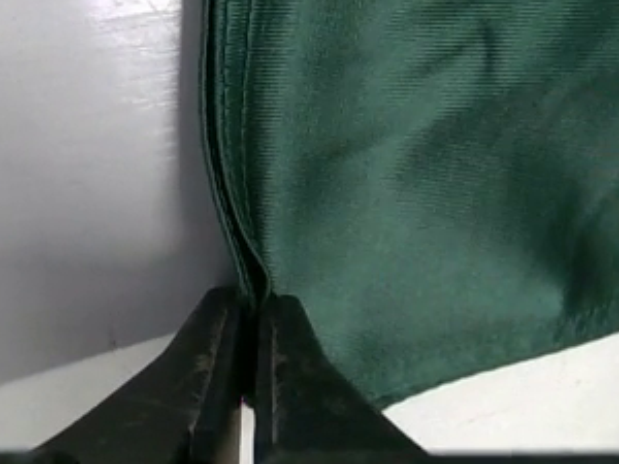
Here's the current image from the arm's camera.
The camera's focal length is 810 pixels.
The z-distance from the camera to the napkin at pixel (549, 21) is 15 centimetres.
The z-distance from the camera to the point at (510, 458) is 3 centimetres.
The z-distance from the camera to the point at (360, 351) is 17 centimetres.
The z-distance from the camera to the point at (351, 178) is 15 centimetres.
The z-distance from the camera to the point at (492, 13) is 14 centimetres.
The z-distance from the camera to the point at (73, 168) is 12 centimetres.
